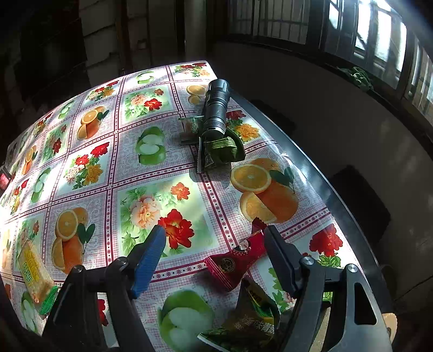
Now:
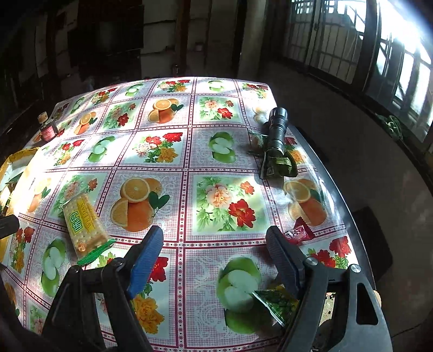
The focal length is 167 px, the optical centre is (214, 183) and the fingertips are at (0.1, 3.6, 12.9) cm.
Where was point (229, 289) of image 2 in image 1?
[174, 331]
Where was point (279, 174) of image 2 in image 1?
[222, 161]
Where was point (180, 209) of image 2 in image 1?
[106, 239]
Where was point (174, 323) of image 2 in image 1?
out of view
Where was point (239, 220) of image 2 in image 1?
[171, 240]
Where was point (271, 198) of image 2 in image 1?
[213, 198]
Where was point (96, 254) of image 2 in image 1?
[49, 303]
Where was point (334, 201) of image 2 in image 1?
[306, 177]
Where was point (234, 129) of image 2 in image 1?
[164, 120]
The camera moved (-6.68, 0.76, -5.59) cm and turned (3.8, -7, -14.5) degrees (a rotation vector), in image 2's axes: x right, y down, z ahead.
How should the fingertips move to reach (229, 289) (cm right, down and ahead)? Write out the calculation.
In image 1: (174, 331)
Lens distortion: too large to triangulate
Depth by eye ~ 14.6 cm
Right of the camera ~ 1.5 cm
Down from the camera ~ 10.8 cm
Offset = (right, down, depth) - fingertips = (1.5, 10.8, 14.6) - (0.1, 3.6, 12.9) = (1.4, 7.2, 1.7) cm
Between the fingers? no
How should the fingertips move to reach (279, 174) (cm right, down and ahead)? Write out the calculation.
In image 1: (222, 161)
Lens distortion: too large to triangulate
Depth by eye ~ 25.3 cm
Right of the camera ~ 10.5 cm
Down from the camera ~ -1.4 cm
Offset = (right, down, depth) - fingertips = (10.5, -1.4, 25.3) - (0.1, 3.6, 12.9) = (10.4, -5.0, 12.4) cm
Between the fingers? no
